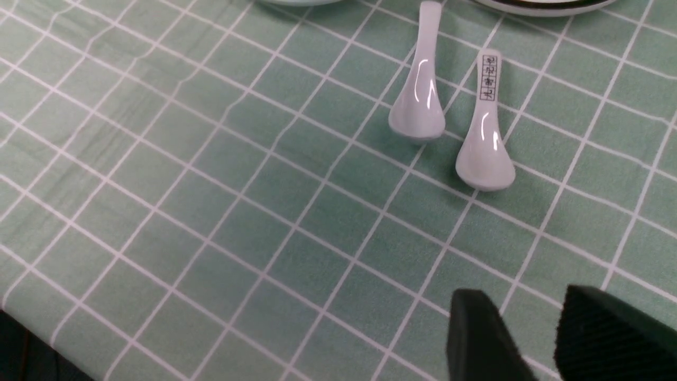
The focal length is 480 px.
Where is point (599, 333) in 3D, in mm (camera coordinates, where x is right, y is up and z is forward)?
(54, -29, 104)

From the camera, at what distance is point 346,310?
31.2 cm

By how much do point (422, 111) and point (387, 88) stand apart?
0.049 meters

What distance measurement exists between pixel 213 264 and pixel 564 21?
12.91 inches

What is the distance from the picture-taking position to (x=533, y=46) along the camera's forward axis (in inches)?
14.87

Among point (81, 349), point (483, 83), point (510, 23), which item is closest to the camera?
point (81, 349)

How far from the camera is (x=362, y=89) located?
37.6 cm

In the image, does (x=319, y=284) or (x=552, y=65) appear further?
(x=552, y=65)

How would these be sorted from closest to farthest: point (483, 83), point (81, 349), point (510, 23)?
1. point (81, 349)
2. point (483, 83)
3. point (510, 23)

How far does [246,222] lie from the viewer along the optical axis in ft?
1.117

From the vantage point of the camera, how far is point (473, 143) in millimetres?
339

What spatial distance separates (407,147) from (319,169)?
0.067 meters

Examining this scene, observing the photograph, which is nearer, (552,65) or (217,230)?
(217,230)

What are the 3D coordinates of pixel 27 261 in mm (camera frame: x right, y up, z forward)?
(-227, -44, 342)

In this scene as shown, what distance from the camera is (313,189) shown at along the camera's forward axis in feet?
1.137

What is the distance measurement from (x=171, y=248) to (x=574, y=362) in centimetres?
28.5

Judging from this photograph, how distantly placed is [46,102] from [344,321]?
0.303m

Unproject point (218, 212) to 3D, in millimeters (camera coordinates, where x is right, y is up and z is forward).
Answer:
(-93, -10, 345)

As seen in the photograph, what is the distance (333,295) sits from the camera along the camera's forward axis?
0.316 metres

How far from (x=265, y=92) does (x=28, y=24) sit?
236 mm

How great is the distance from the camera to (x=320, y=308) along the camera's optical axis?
31.4 cm

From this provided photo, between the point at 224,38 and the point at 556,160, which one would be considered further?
the point at 224,38

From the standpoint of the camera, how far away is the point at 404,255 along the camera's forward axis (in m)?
0.323
